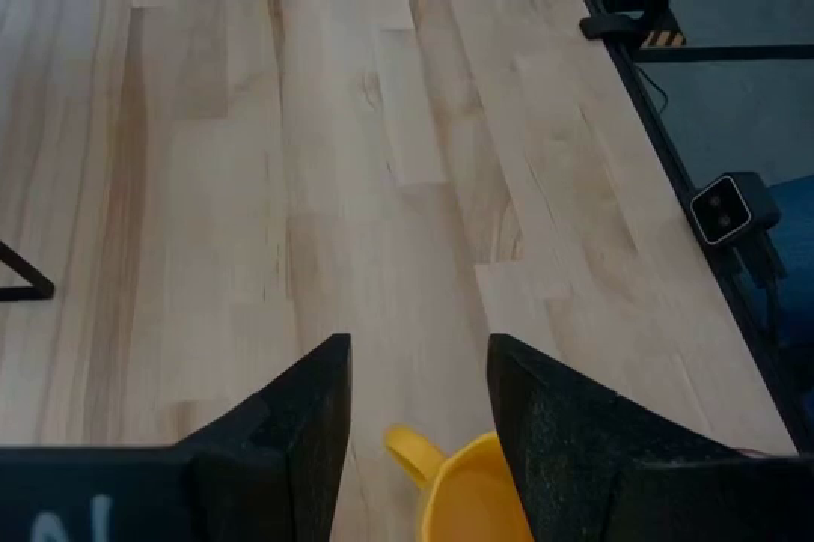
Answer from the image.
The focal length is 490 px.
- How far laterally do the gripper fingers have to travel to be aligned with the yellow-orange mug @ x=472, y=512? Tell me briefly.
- About 1.7 inches to the right, I think.
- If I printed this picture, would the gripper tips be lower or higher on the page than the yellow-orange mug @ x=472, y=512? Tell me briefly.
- The gripper tips are higher in the picture.
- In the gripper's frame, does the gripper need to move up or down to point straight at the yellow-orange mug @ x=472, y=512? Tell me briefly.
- Move the gripper down.
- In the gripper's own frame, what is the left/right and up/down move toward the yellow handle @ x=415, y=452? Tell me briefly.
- Shift 0.2 inches to the right and 4.3 inches down.
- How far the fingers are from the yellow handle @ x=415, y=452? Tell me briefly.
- 5.8 inches from the fingertips.
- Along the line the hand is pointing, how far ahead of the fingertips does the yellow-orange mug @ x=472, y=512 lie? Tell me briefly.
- Roughly 5.2 inches.
